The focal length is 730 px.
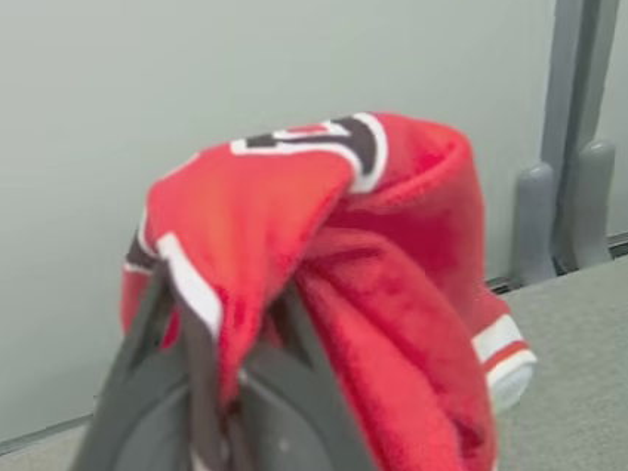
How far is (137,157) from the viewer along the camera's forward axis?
617 mm

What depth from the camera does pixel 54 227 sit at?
25.10 inches

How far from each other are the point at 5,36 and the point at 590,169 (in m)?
0.600

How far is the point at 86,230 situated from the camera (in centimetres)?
65.1

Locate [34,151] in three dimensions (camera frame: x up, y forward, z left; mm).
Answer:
(70, 580, 231)

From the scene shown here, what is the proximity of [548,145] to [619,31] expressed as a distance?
12.8 cm

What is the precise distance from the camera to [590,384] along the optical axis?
443 millimetres

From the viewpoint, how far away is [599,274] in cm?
50.8

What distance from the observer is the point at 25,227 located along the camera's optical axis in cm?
62.8

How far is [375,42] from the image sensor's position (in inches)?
24.39

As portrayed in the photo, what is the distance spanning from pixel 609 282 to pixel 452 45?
0.258 meters

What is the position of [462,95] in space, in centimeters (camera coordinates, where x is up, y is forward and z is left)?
(13.1, 68.9, -13.7)

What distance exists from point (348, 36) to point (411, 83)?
0.084m

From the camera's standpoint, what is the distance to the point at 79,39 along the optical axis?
530 mm

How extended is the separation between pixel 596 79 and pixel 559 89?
0.148 ft

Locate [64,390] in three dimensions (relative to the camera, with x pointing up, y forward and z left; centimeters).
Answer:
(-17.2, 78.8, 27.6)

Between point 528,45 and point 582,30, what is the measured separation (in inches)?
2.42

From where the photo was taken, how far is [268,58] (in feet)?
1.952
